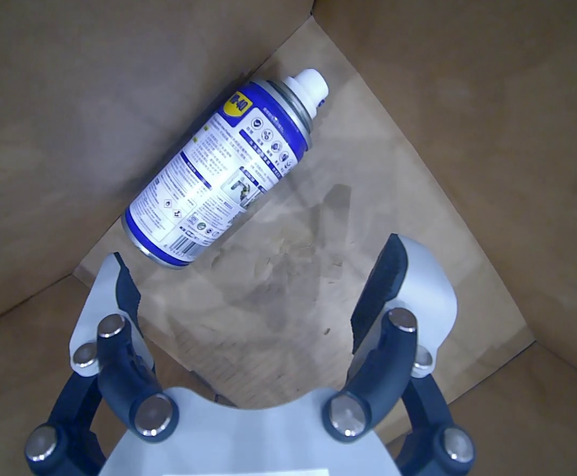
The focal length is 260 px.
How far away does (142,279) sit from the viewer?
177mm

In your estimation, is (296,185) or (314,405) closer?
(314,405)

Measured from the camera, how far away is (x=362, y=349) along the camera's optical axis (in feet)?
0.256

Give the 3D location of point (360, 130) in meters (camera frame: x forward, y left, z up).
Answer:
(0.160, -0.044, 0.065)

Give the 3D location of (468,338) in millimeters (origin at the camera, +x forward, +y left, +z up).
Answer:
(212, -139, -78)

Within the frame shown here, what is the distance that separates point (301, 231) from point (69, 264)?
16.2 centimetres

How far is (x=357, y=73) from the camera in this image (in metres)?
0.154

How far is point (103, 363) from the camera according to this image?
6.7cm

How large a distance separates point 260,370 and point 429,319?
0.513ft

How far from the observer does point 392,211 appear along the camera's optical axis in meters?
0.174

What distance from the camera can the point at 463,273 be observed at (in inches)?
7.61

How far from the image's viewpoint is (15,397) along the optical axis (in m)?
0.124

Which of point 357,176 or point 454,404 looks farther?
point 454,404

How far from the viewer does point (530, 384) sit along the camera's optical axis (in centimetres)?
21.5

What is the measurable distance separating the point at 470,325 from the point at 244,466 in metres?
0.214

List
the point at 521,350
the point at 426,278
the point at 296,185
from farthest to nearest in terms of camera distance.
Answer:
the point at 521,350 → the point at 296,185 → the point at 426,278

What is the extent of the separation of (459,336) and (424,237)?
9.1 cm
